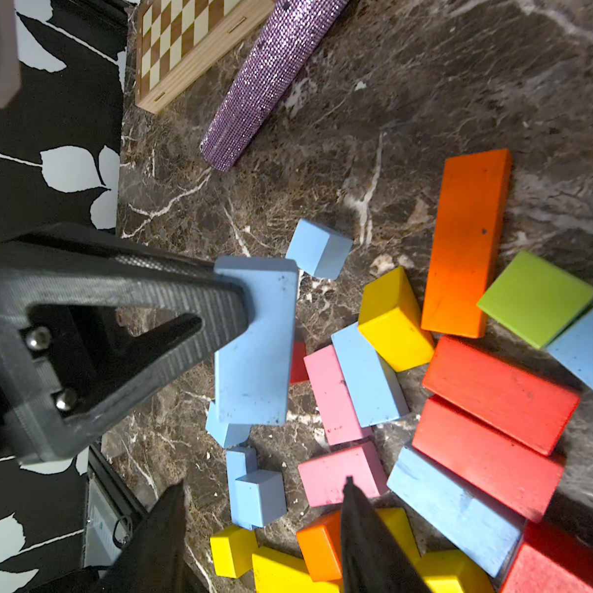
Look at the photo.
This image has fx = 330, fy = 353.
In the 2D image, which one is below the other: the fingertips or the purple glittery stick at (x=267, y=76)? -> the fingertips
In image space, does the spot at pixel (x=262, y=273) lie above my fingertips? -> yes
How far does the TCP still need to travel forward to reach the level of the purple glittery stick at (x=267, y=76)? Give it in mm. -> 249 mm
